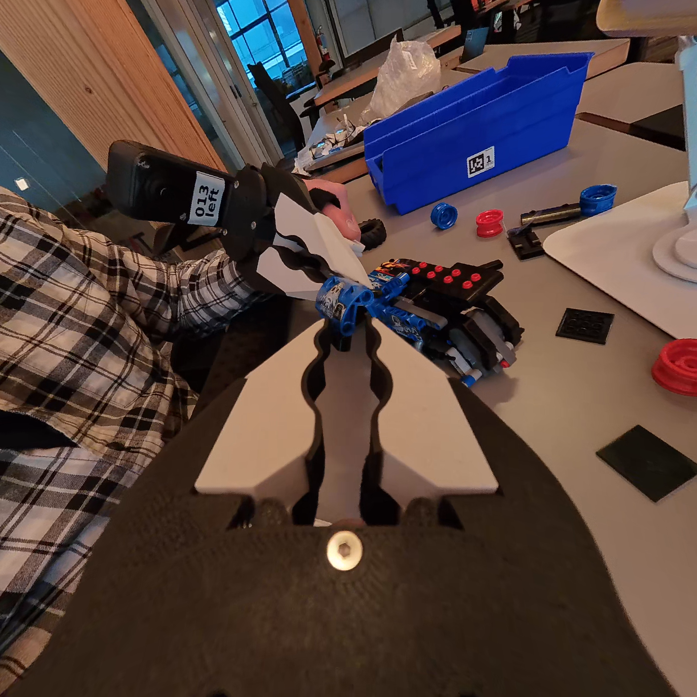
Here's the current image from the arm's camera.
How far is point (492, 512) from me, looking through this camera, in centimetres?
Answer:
5.9 cm.
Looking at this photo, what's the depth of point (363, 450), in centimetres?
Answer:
23.8 cm.
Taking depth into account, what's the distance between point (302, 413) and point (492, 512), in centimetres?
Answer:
4.9 cm.
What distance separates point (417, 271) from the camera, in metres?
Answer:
0.226 m.
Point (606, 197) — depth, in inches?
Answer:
12.1 in.
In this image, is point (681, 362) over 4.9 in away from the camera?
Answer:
Yes.
